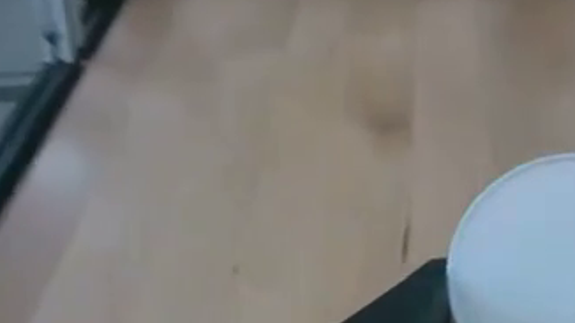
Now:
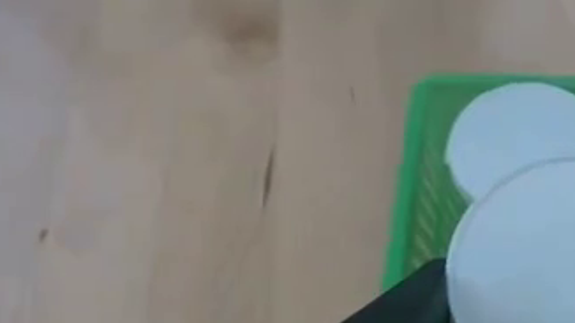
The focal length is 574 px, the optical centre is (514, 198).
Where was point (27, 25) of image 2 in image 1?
[219, 110]
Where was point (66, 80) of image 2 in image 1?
[248, 154]
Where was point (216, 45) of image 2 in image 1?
[362, 134]
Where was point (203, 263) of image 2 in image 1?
[354, 304]
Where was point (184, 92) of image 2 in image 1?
[338, 170]
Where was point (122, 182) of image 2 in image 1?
[292, 236]
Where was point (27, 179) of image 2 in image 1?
[220, 228]
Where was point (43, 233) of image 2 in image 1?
[232, 271]
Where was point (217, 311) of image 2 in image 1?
out of view
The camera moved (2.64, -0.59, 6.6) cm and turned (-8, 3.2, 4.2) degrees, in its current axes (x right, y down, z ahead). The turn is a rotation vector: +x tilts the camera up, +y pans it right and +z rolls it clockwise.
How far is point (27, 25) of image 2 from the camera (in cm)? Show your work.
Same point in image 1: (219, 110)
Lens distortion: too large to triangulate
Depth ≈ 28.8 cm
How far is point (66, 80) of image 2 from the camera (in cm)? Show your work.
Same point in image 1: (248, 154)
Lens distortion: too large to triangulate
Depth ≈ 26.8 cm
